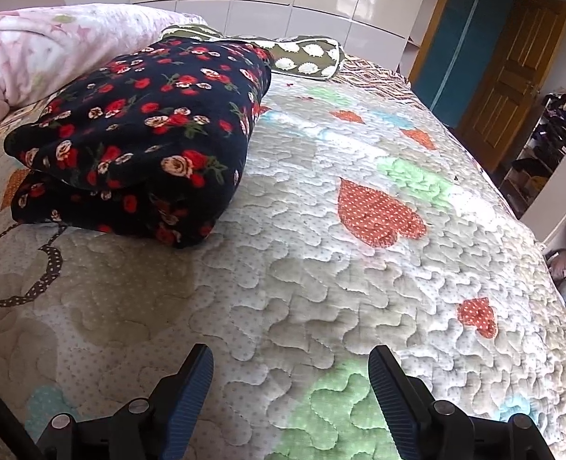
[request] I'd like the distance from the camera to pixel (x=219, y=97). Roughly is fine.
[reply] 8 in.
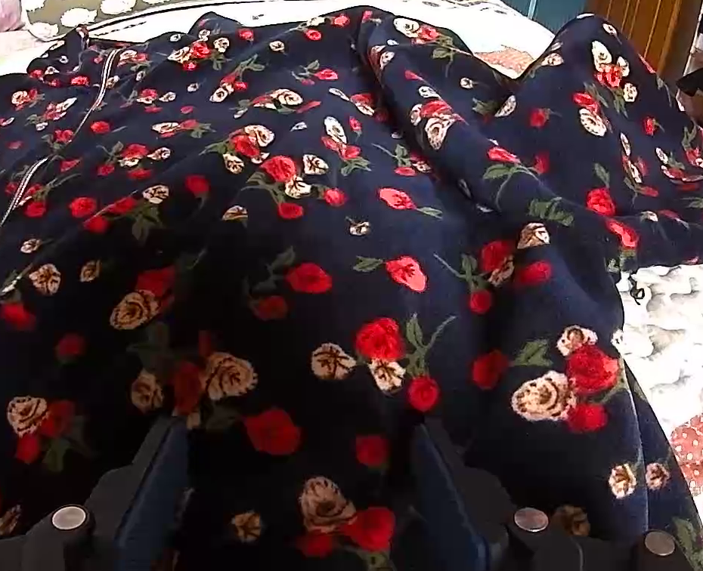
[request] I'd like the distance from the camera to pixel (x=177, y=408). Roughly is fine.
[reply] 5 in.
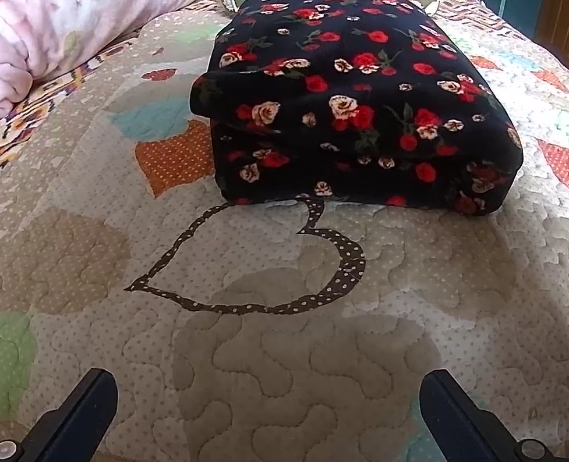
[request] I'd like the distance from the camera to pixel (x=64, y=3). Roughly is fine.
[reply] 16 in.
